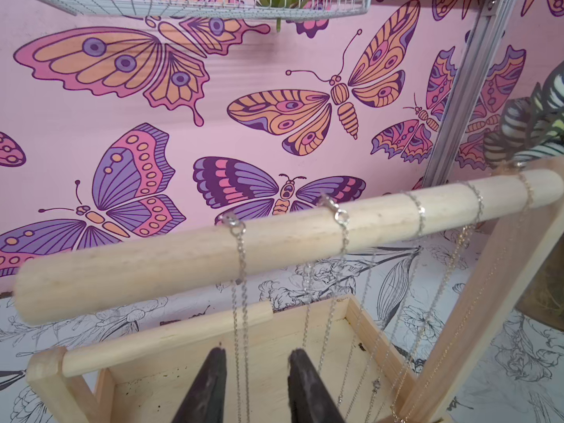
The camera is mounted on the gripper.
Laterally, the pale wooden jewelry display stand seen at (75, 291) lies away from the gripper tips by 4.7cm left.
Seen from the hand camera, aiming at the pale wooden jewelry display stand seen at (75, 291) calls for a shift up.
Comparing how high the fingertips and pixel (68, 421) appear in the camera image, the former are higher.
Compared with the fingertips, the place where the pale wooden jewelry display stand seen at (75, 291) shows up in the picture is higher.
